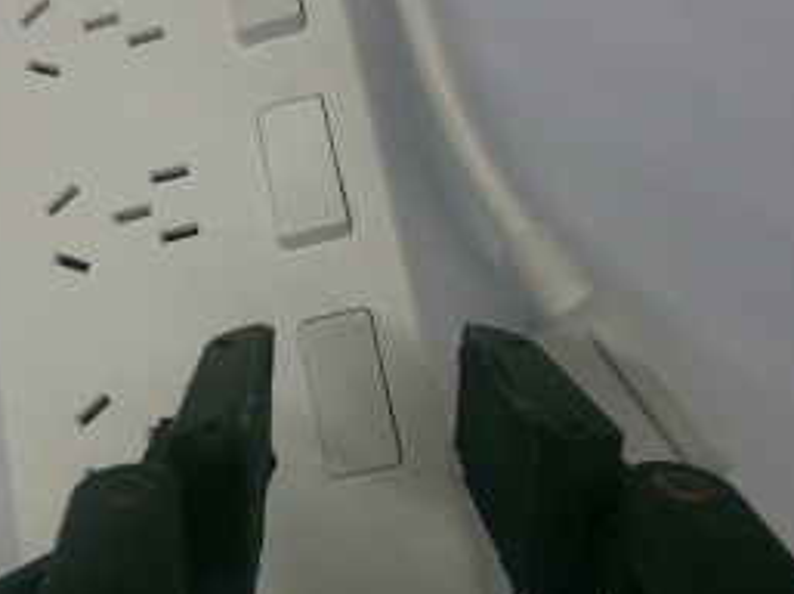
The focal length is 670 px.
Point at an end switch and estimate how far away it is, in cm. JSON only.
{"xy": [350, 391], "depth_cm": 12.4}
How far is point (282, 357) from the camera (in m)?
0.13
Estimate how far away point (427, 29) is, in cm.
13.6
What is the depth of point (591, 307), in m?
0.11
